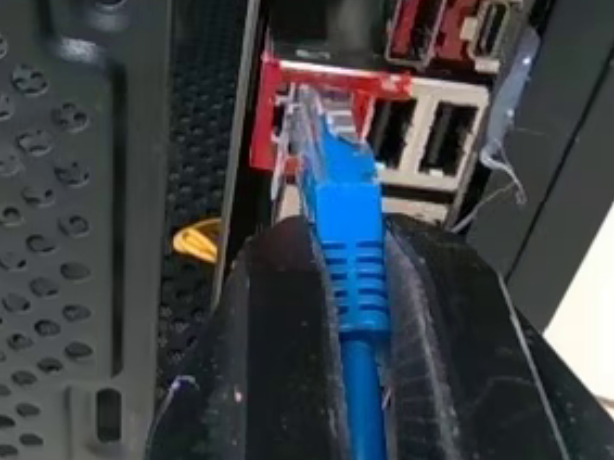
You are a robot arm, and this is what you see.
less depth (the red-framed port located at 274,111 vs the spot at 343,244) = spot at 343,244
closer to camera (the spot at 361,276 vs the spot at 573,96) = spot at 361,276
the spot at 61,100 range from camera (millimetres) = 127
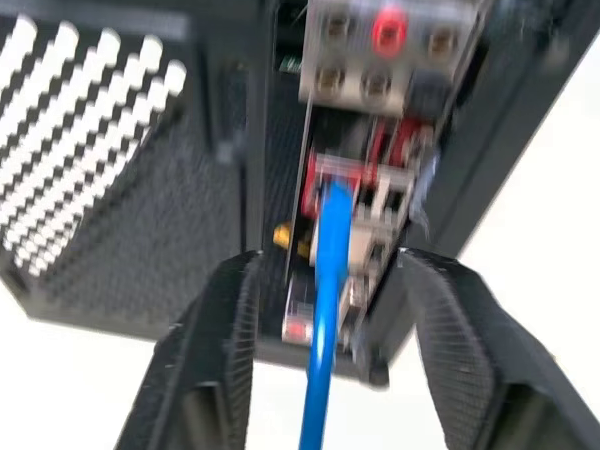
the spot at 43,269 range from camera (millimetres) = 182
